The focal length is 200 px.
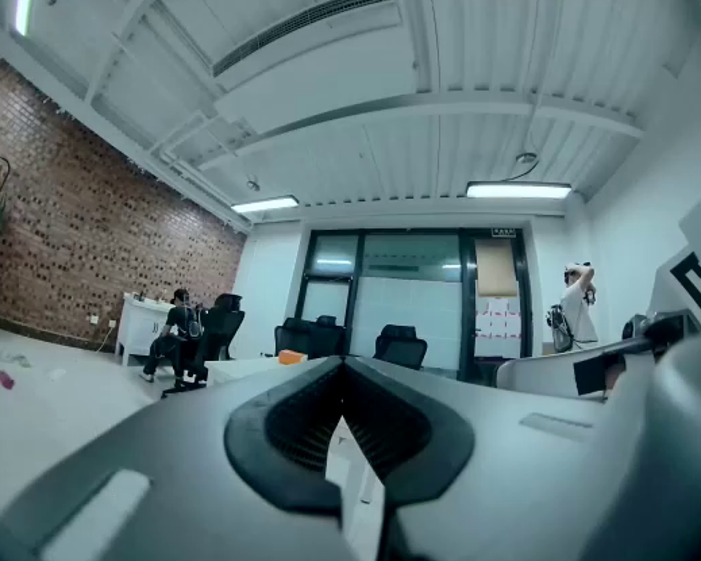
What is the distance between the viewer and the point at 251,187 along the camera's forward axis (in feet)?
7.49

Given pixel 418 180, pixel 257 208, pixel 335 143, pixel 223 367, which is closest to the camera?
pixel 223 367

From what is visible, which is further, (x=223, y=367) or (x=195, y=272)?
(x=195, y=272)

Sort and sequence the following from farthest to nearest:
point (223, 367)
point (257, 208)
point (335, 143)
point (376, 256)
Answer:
point (376, 256) → point (257, 208) → point (335, 143) → point (223, 367)

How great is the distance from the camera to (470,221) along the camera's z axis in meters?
2.65

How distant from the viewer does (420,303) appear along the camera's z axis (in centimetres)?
284.8

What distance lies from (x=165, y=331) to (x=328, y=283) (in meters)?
2.35

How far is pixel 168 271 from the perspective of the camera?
7.702ft

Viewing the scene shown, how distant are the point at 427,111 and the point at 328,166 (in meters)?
1.41

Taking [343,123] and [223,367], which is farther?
[343,123]

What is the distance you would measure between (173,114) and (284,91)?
1.66 metres

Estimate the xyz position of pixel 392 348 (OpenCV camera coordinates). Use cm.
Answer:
(41.5, 67.3, 197.1)

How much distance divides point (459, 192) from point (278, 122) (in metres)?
2.41

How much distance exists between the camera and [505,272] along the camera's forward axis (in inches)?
100.01

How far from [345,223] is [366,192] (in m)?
0.68

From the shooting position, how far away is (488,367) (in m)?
2.35

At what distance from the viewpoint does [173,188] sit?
221.8cm

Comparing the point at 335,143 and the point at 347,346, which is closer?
the point at 335,143

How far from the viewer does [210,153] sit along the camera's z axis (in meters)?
2.08

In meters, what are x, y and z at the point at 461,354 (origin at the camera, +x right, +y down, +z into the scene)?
(1.472, 1.009, 2.496)

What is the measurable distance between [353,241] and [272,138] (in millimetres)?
2062

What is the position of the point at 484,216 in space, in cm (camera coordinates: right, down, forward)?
(189.7, -85.7, 250.3)

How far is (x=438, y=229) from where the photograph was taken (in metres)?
3.00
